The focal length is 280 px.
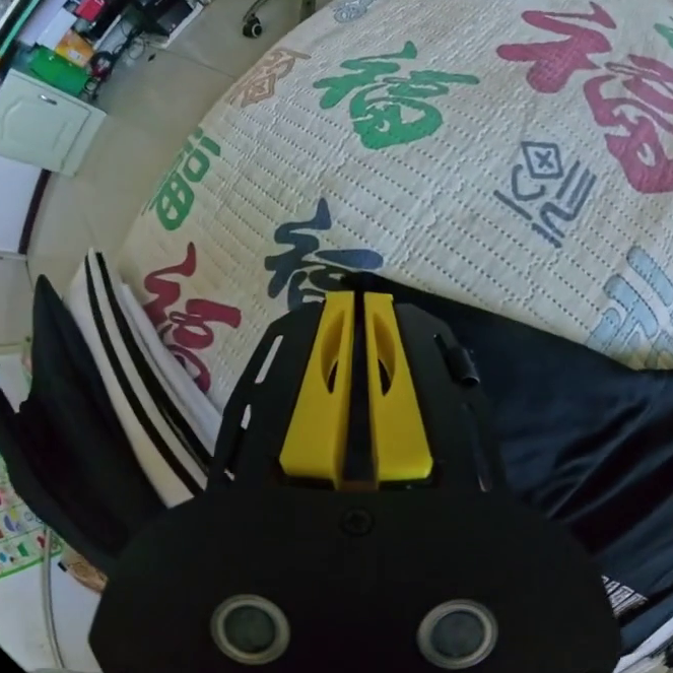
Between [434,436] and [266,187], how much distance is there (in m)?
0.21

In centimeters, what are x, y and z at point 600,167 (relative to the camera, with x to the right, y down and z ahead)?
(19.2, -11.7, 12.5)

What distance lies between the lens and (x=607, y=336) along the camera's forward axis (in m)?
0.14

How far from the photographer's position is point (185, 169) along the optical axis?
0.772ft

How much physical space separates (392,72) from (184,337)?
0.950 feet

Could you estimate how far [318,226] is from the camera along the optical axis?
0.19 m

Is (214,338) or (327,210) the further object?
(214,338)

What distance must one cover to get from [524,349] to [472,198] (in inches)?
4.13

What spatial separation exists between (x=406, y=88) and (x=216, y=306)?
0.23 meters

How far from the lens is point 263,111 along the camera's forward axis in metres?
0.20

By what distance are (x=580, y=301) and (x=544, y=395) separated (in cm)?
6.7

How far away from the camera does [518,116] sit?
140 mm

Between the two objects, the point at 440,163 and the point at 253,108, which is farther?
the point at 253,108

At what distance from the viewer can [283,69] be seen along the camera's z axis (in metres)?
0.19

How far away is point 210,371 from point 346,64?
0.957ft

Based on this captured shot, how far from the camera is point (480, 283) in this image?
165mm

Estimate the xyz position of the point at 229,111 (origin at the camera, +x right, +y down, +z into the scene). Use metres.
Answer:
(-0.111, -0.216, 0.214)

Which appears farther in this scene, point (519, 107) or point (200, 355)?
point (200, 355)

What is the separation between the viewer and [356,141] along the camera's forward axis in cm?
17.7

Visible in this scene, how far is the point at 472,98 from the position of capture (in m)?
0.15

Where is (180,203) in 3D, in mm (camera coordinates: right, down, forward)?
(-155, -123, 235)
